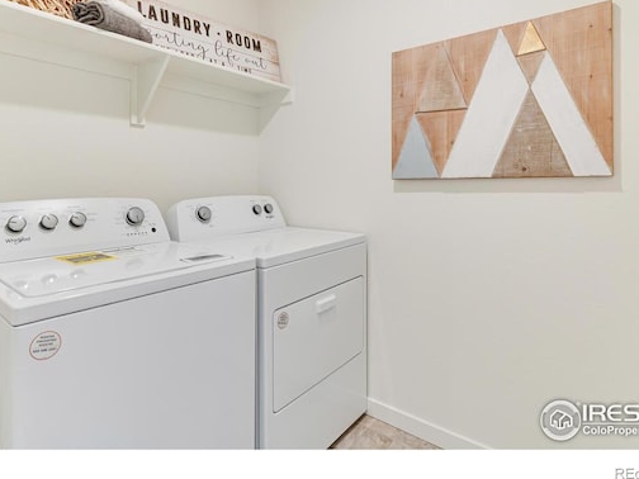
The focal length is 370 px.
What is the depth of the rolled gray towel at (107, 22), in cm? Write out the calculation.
Endpoints: (72, 9), (151, 33)
Physical span ≈ 28.2 cm
Span in pixels = sqrt((151 - 72)^2 + (33 - 9)^2) = 83 px
Distance from the camera = focal length * physical span / span in pixels = 370 * 28.2 / 83 = 125.7 cm
